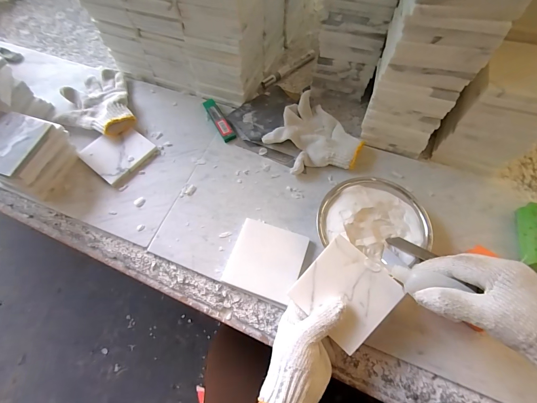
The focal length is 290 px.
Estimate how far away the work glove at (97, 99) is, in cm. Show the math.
Opposite edges: (52, 119), (135, 119)
True size ~ 16.0 cm
Size in pixels = 135 - 52 = 83 px
Depth = focal length * true size / size in pixels = 290 * 16.0 / 83 = 55.9 cm
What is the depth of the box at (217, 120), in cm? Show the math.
Opposite edges: (206, 100), (231, 140)
True size ~ 8.8 cm
Size in pixels = sqrt((231 - 206)**2 + (140 - 100)**2) = 47 px
Depth = focal length * true size / size in pixels = 290 * 8.8 / 47 = 54.3 cm
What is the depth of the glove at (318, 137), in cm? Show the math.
Opposite edges: (286, 106), (350, 168)
True size ~ 15.0 cm
Size in pixels = sqrt((350 - 286)**2 + (168 - 106)**2) = 89 px
Depth = focal length * true size / size in pixels = 290 * 15.0 / 89 = 48.9 cm
